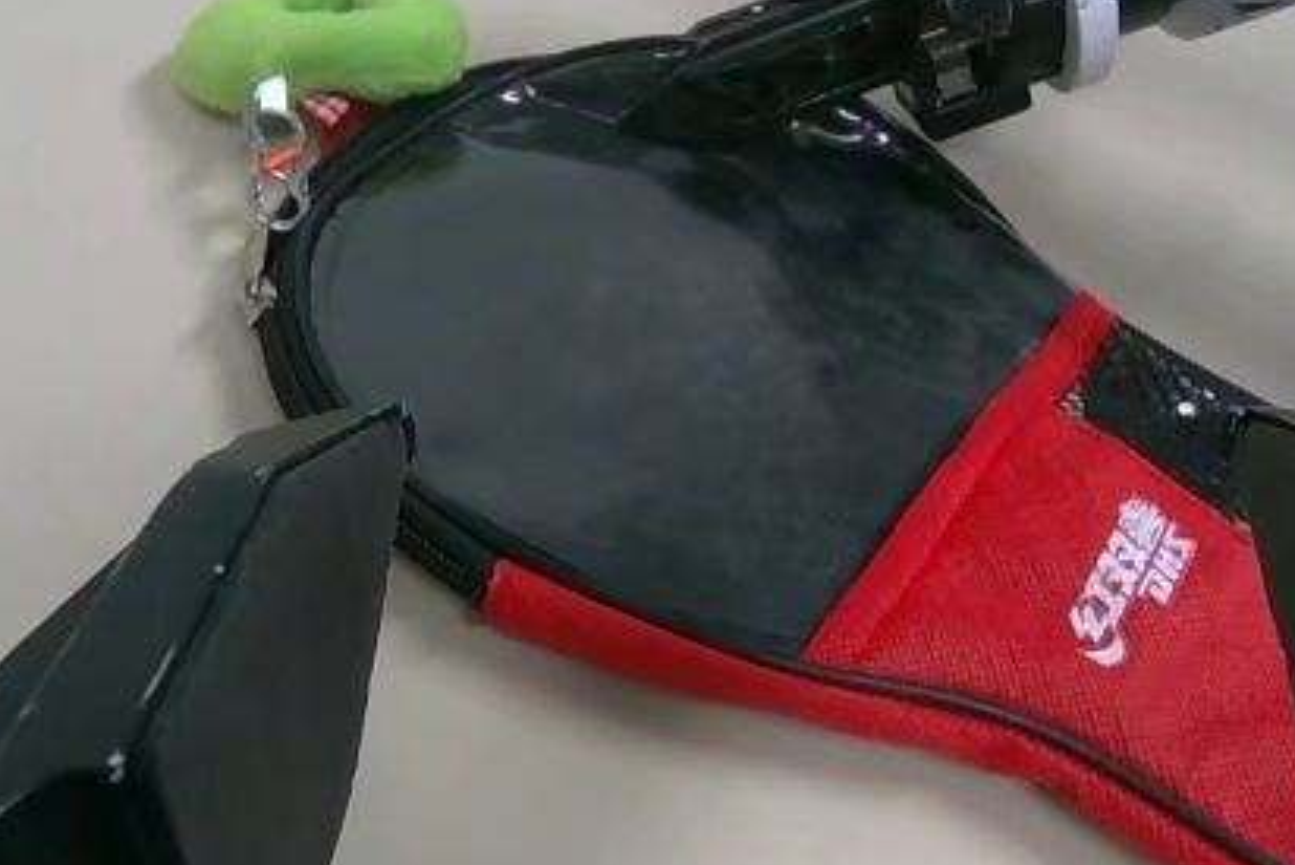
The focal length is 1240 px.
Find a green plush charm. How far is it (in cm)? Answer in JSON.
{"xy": [363, 29], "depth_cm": 29.8}
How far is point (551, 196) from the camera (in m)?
0.294
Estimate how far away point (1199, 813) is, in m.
0.200
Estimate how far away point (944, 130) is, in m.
0.310
